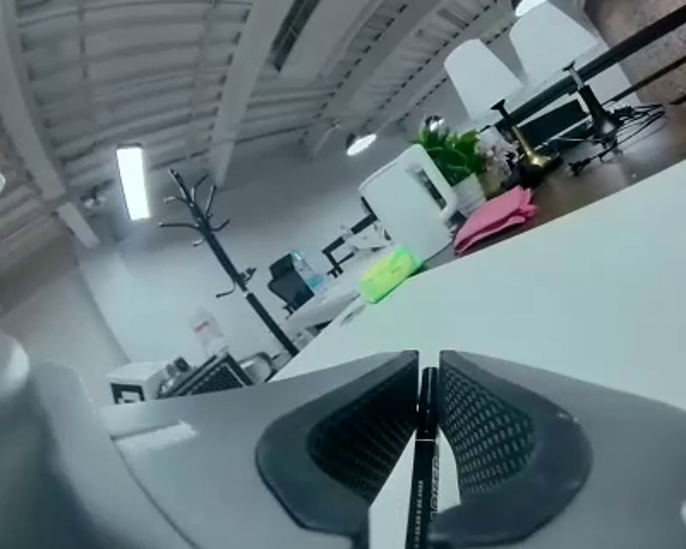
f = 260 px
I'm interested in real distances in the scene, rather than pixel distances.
A straight line from the spot at (x=287, y=23) to the spot at (x=655, y=318) would be 3.1 metres long.
The front-to-back separation from the spot at (x=655, y=318) back to the spot at (x=216, y=179) is 3.7 metres.
Measured point to point, the spot at (x=302, y=205) and the spot at (x=589, y=277) are 4.5 metres apart.
The spot at (x=614, y=72) appears at a camera distance of 1.9 metres.
The spot at (x=587, y=120) has a depth from the camera of 0.5 metres.
